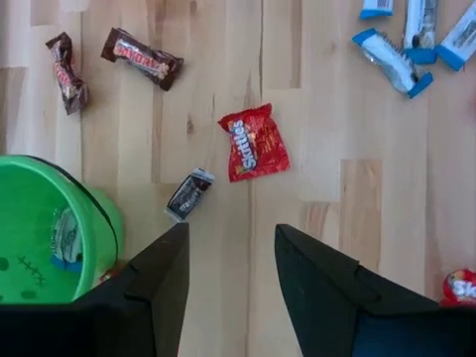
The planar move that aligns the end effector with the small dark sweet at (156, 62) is 6.7 centimeters left and 5.8 centimeters up.
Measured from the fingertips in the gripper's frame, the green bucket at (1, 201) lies 22.6 centimeters left, 8.1 centimeters down and 21.4 centimeters forward.
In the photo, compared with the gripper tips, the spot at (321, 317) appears lower.
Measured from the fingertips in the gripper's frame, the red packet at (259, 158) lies 5.1 centimeters right, 4.3 centimeters down and 25.1 centimeters forward.
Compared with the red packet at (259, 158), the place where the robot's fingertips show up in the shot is lower.
